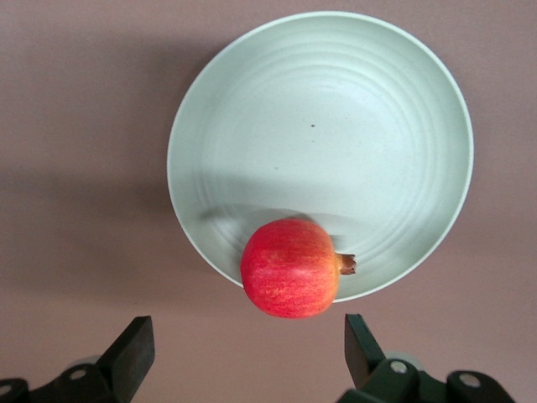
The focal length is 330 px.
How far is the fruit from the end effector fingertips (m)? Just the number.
0.068

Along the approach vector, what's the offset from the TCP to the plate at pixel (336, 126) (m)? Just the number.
0.092

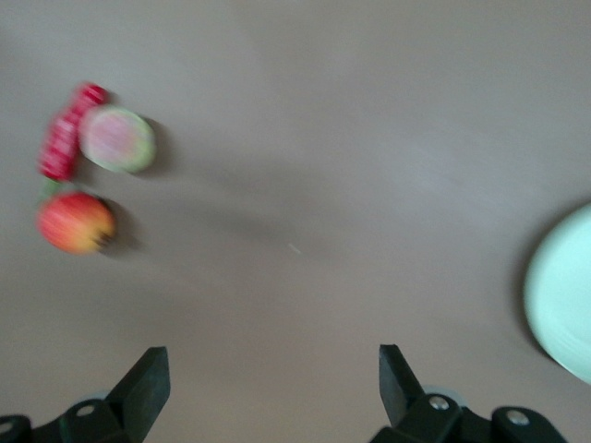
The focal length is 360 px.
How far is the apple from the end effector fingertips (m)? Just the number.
0.376

